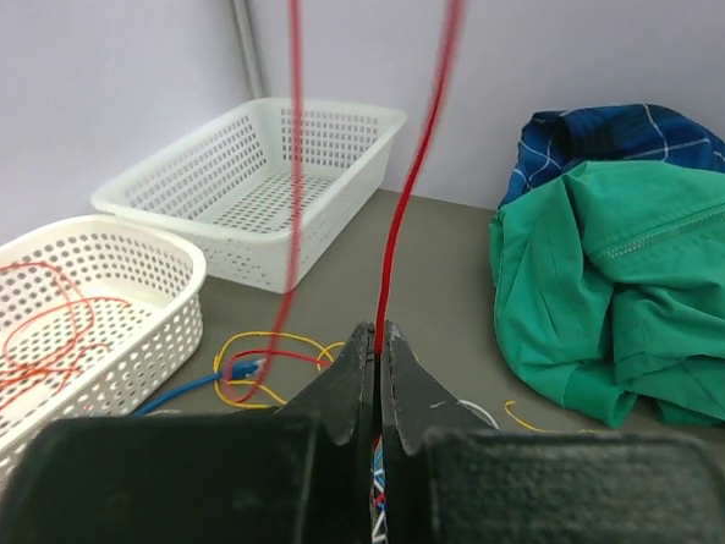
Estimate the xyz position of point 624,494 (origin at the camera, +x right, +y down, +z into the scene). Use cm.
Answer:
(1.7, 1.4, 3.0)

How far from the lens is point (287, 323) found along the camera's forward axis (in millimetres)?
498

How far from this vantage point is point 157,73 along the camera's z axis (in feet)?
2.015

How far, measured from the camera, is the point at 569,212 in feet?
1.302

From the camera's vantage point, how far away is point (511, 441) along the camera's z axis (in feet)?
0.107

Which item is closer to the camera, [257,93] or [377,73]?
[377,73]

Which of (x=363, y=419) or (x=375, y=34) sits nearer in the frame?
(x=363, y=419)

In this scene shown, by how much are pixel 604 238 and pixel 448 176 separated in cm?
34.1

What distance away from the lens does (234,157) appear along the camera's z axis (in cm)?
71.0

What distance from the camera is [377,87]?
671 mm

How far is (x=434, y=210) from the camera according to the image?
25.57 inches

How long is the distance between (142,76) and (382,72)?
1.009 feet

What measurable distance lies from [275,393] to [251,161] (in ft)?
1.405

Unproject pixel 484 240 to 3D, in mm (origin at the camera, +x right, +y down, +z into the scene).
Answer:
(152, -39, 589)

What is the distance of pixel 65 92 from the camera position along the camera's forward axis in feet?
1.717

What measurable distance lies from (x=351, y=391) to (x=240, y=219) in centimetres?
60.0

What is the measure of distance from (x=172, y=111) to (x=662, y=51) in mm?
593

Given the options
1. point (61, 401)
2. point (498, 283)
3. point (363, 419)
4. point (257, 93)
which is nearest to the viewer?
point (363, 419)

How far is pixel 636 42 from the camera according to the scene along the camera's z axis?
49.8 centimetres

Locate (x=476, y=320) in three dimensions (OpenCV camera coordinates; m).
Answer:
(0.115, 0.049, 0.479)

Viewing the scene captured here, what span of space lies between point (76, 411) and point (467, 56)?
55.6 centimetres

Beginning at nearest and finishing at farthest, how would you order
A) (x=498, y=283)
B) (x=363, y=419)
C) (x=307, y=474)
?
(x=307, y=474), (x=363, y=419), (x=498, y=283)

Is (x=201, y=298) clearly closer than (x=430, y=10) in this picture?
Yes
